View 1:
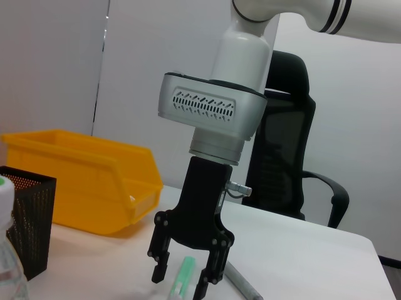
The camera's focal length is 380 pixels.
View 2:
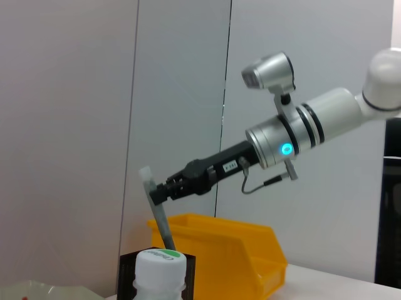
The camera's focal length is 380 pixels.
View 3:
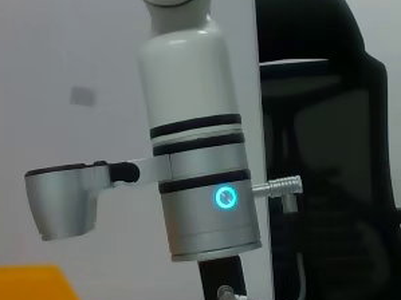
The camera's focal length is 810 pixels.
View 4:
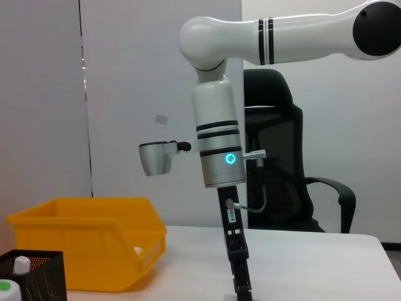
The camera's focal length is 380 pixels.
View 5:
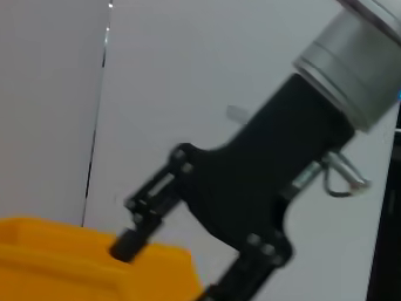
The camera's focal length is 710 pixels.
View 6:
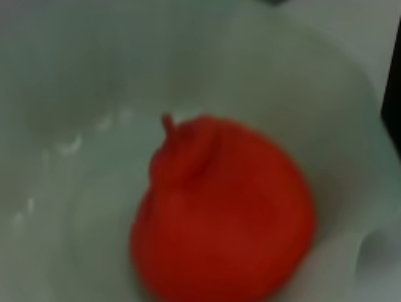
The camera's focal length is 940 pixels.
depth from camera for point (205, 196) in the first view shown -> About 38.4 centimetres.
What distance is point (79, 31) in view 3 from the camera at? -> About 92.9 centimetres.
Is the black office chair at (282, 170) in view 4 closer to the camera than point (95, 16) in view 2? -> Nope.
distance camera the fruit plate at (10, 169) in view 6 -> About 46.2 centimetres.
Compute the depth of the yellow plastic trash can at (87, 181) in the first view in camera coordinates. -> About 54.3 centimetres.
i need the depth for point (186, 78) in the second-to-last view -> About 95.2 centimetres.
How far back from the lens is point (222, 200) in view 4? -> About 50.2 centimetres.
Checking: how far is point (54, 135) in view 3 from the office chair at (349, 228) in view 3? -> About 113.9 centimetres.
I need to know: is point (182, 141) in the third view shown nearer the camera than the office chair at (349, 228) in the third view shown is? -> Yep.
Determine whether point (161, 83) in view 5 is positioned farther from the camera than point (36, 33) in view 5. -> Yep.
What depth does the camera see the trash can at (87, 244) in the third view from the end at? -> About 57.6 centimetres.
